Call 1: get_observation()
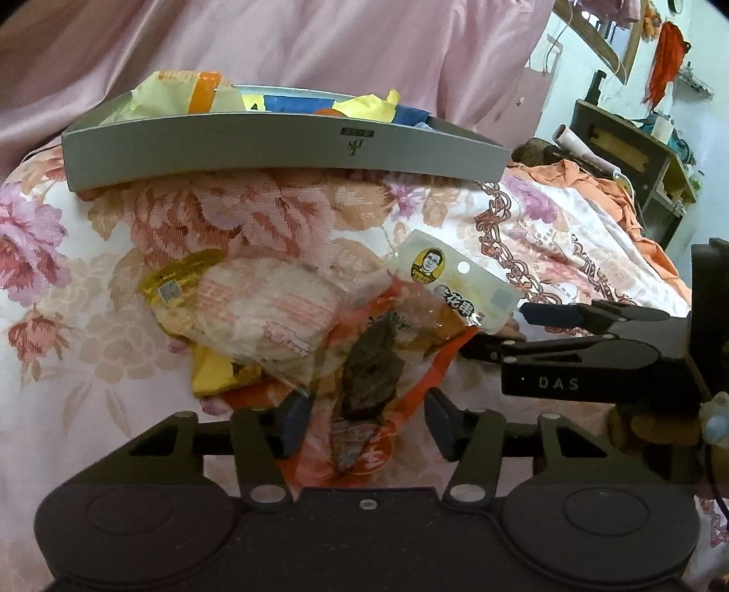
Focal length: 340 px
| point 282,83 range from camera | 39.3 centimetres |
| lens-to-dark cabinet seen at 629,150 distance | 75.9 centimetres |
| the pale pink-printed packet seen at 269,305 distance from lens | 15.7 centimetres |
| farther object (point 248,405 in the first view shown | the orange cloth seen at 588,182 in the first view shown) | The orange cloth seen at 588,182 in the first view shown |
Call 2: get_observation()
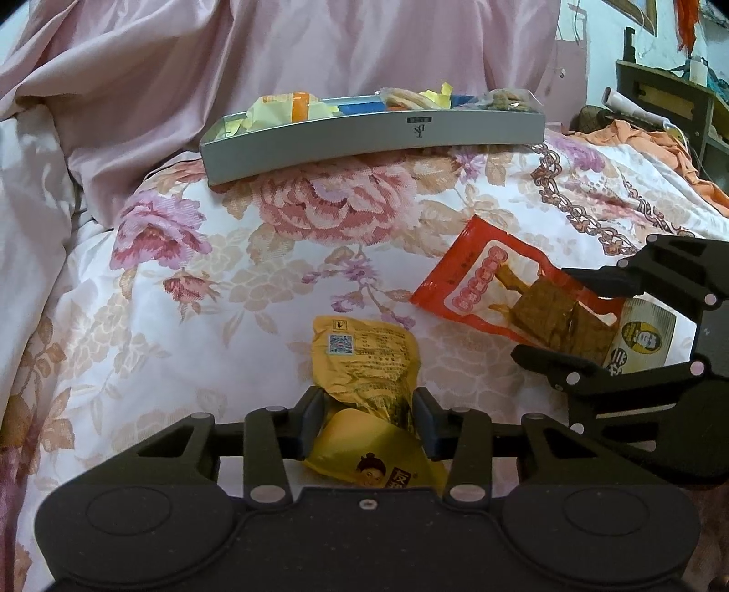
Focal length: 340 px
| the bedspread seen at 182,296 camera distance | 22.2 centimetres |
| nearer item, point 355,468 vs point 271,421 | Point 271,421 |
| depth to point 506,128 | 29.2 centimetres |
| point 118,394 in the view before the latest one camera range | 13.4 centimetres |
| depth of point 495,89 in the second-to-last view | 57.6 centimetres |
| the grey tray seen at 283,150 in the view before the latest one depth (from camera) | 18.5 centimetres |
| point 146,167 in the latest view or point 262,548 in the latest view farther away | Point 146,167 in the latest view |
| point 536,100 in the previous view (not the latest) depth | 77.9 centimetres |
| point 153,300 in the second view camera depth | 21.9 centimetres |
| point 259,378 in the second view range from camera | 18.0 centimetres |
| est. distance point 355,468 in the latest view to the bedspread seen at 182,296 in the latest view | 18.0 centimetres |
